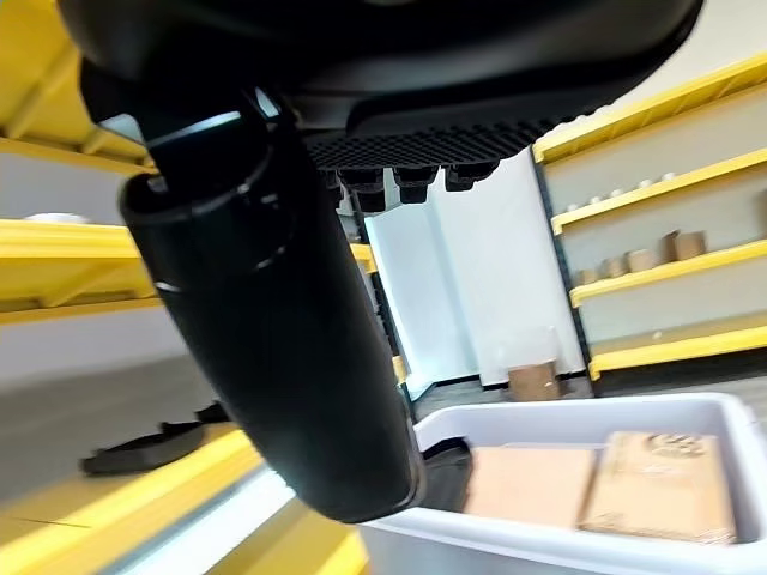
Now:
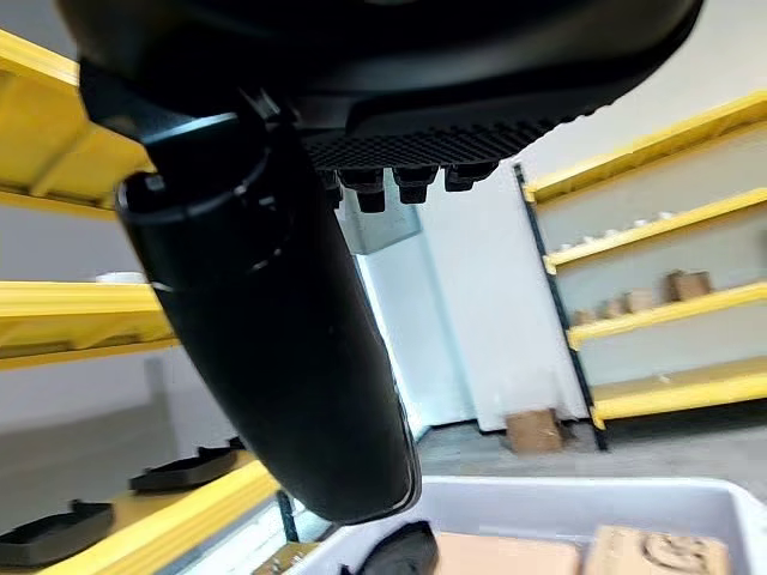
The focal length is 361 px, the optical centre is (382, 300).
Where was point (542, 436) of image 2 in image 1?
[541, 388]
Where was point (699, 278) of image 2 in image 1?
[697, 238]
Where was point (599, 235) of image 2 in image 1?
[605, 195]
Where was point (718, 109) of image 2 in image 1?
[725, 71]
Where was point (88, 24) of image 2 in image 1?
on the gripper
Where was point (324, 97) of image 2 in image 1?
on the gripper
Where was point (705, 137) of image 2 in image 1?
[710, 98]
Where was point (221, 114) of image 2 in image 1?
on the gripper
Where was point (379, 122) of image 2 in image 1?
on the gripper
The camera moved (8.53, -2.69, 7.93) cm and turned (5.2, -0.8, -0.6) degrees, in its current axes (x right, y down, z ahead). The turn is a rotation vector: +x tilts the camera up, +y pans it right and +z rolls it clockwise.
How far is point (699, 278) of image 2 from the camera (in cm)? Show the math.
In image 1: (697, 238)
Lens distortion: small
Without the rotation = (697, 238) rotated by (-5.2, 0.8, 0.6) degrees = (703, 274)
Shift in x = 703 - 699 = 4 px, too small to triangulate
Estimated depth: about 147.8 cm
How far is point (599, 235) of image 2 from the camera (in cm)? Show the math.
In image 1: (605, 195)
Lens distortion: small
Without the rotation = (605, 195) rotated by (-5.2, 0.8, 0.6) degrees = (608, 231)
Shift in x = 608 - 599 = 9 px, too small to triangulate
Estimated depth: about 172.7 cm
